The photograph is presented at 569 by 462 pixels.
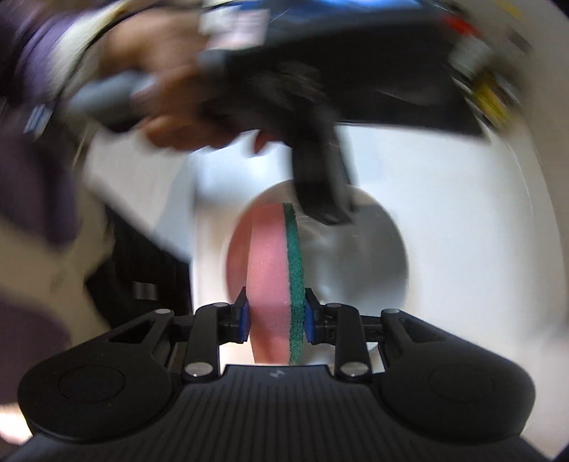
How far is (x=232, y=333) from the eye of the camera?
0.312 ft

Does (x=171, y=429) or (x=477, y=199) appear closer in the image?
(x=171, y=429)

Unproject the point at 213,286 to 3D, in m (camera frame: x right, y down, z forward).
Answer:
(-0.069, 0.064, 0.289)

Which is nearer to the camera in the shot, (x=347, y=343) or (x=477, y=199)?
(x=347, y=343)

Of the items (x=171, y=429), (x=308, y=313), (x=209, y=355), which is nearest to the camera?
(x=171, y=429)

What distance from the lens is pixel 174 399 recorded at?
46 millimetres

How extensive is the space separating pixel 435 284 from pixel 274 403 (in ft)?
1.145

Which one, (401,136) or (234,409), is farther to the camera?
(401,136)

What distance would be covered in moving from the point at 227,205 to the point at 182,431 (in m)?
0.290

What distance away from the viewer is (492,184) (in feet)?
1.216

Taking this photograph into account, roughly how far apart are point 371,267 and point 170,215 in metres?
1.067

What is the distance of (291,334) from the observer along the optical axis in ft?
0.381

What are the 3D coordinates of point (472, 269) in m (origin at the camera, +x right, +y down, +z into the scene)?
(0.305, 0.063, 0.323)

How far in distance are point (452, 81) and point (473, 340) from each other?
0.506m

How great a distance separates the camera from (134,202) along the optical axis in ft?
3.876

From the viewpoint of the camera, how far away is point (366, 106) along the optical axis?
375mm

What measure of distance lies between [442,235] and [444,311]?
0.110 meters

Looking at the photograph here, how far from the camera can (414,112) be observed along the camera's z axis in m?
0.387

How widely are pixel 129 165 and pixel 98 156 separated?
10.02 inches

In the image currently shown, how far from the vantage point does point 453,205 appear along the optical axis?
1.141 ft

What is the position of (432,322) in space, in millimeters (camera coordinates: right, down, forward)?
(214, 126, 298)

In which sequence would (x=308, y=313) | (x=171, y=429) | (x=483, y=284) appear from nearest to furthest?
1. (x=171, y=429)
2. (x=308, y=313)
3. (x=483, y=284)

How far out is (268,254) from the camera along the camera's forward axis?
12.2 cm
